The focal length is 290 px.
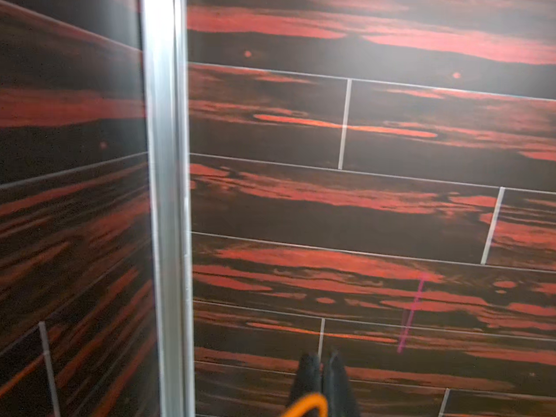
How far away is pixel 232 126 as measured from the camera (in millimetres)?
412

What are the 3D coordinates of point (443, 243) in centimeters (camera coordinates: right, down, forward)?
(24.4, 4.9, 40.3)

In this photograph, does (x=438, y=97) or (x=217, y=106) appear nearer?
(x=438, y=97)

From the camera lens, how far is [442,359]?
0.459m

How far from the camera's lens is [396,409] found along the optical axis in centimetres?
50.4

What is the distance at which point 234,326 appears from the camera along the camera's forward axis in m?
0.503

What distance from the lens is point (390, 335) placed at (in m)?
0.461

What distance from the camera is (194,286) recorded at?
19.51 inches

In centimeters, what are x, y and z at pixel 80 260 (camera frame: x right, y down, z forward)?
(-18.7, 4.7, 31.3)

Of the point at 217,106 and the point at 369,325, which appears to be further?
the point at 369,325

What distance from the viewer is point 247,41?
378 millimetres

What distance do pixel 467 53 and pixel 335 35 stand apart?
16.4cm

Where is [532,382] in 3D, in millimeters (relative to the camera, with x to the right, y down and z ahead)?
(433, 278, 450)

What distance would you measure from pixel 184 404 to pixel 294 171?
0.435 meters

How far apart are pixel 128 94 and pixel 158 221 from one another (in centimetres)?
15.8

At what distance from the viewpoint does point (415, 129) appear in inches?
14.46

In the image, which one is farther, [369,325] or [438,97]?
[369,325]

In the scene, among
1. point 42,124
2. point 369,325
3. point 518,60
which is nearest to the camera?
point 42,124

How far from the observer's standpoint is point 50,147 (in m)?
0.266

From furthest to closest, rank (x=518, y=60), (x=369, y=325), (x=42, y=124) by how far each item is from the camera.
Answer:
(x=369, y=325), (x=518, y=60), (x=42, y=124)

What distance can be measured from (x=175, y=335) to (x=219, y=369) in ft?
0.335

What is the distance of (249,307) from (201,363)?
0.468ft

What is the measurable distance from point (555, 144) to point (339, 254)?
0.322 meters
